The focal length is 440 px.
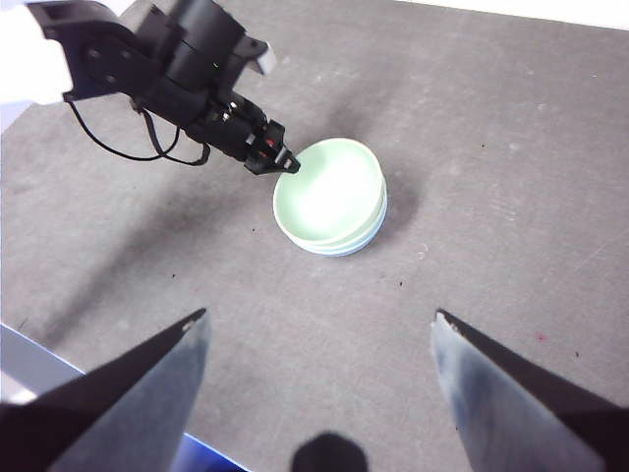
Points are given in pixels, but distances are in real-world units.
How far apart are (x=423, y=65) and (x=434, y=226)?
0.986 feet

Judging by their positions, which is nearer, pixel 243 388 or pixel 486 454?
pixel 486 454

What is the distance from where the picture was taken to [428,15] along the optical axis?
76.7 centimetres

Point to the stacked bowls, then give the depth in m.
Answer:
(332, 200), 0.566 m

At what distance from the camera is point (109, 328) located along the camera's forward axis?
0.561m

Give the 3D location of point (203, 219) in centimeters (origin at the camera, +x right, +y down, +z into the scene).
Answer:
(-16.7, -2.1, 62.5)

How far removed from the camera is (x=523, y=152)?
58.9 cm

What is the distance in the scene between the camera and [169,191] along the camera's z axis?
2.172 ft

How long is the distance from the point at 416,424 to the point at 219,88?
0.382 metres

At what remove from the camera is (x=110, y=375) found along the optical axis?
0.088 metres

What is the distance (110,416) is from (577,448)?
0.078m

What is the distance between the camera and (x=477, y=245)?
53.3 cm

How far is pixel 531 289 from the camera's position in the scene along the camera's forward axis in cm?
49.7

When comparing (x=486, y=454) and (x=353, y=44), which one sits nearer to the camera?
(x=486, y=454)

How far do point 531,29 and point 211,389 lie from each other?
704mm

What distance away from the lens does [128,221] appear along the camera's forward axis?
0.645m

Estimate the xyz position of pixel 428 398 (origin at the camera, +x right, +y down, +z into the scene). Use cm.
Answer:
(10.9, 17.0, 46.0)

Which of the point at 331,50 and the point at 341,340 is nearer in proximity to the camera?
the point at 341,340
